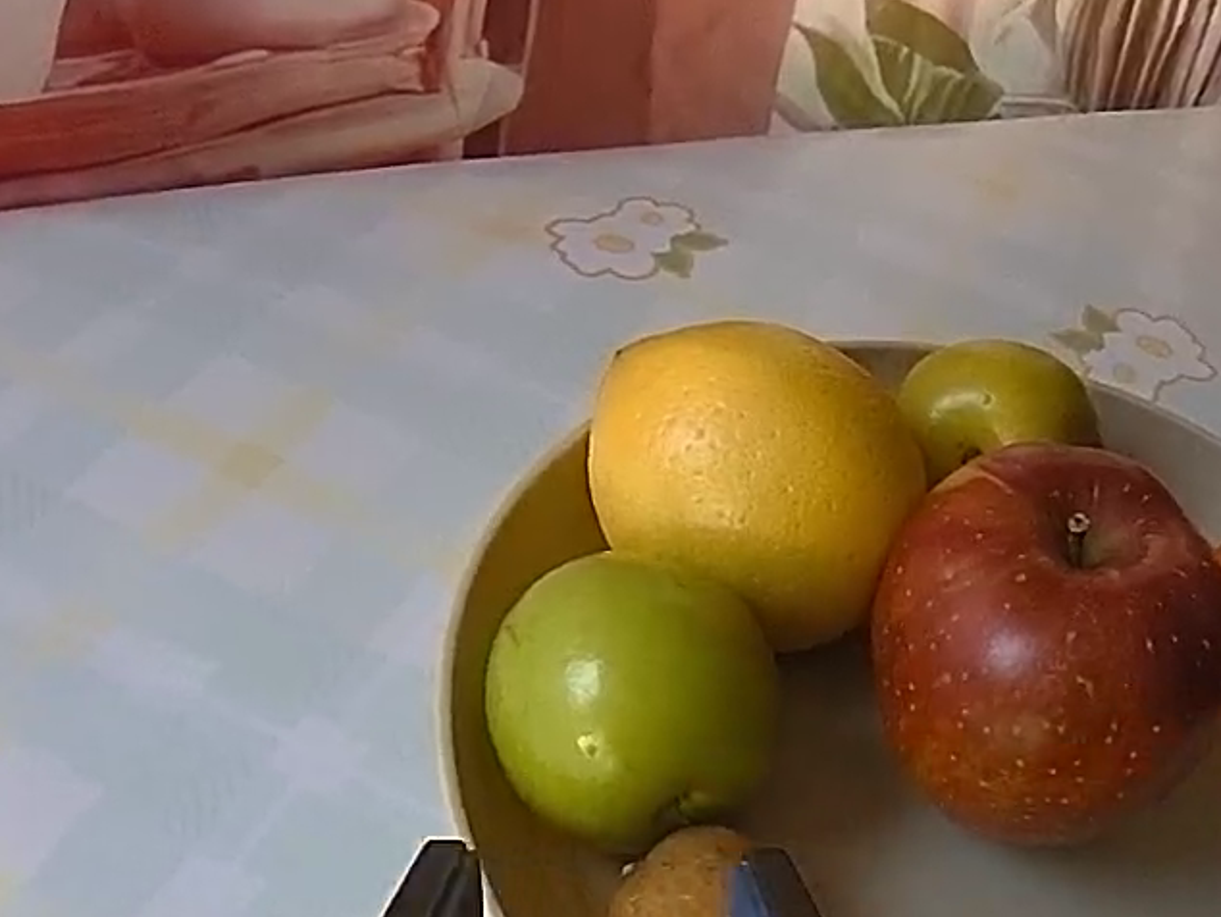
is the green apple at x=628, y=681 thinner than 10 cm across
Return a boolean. True
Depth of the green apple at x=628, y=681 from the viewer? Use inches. Its depth is about 8.2 in.
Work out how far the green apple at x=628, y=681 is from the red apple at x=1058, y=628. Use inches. They're about 2.5 in apart.
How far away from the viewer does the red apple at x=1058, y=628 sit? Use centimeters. 20.0 cm from the camera.
